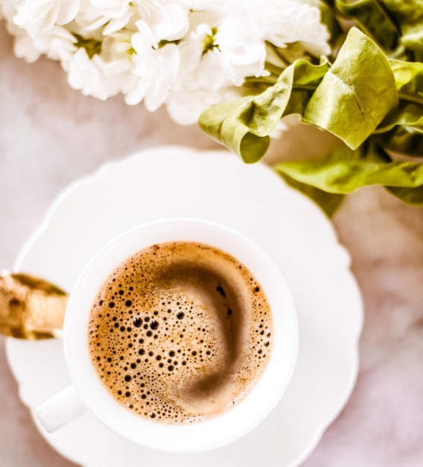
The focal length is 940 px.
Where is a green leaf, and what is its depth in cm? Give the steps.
Pixel: (261, 110)
Endpoints: (217, 140), (328, 64)
Span in pixels = sqrt((328 - 217)^2 + (140 - 64)^2) = 135 px
Real span: about 4.2 cm
Depth = focal length * real span / span in pixels = 940 * 4.2 / 135 = 29.2 cm
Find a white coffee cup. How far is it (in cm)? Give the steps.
Pixel: (134, 422)
Endpoints: (40, 420), (284, 283)
Span in pixels = sqrt((284 - 40)^2 + (420 - 283)^2) = 280 px
Real span: about 9.3 cm
Depth = focal length * real span / span in pixels = 940 * 9.3 / 280 = 31.2 cm
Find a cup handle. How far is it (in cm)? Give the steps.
Pixel: (60, 409)
Endpoints: (40, 422), (80, 396)
Span in pixels = sqrt((80 - 40)^2 + (422 - 396)^2) = 48 px
Real span: about 1.5 cm
Depth = focal length * real span / span in pixels = 940 * 1.5 / 48 = 29.4 cm
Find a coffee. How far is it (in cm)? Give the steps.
Pixel: (179, 333)
Endpoints: (99, 376), (261, 289)
Span in pixels = sqrt((261 - 99)^2 + (376 - 289)^2) = 184 px
Real span: about 6.4 cm
Depth = focal length * real span / span in pixels = 940 * 6.4 / 184 = 32.7 cm
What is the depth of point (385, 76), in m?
0.285
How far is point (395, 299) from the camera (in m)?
0.364
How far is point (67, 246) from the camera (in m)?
0.332
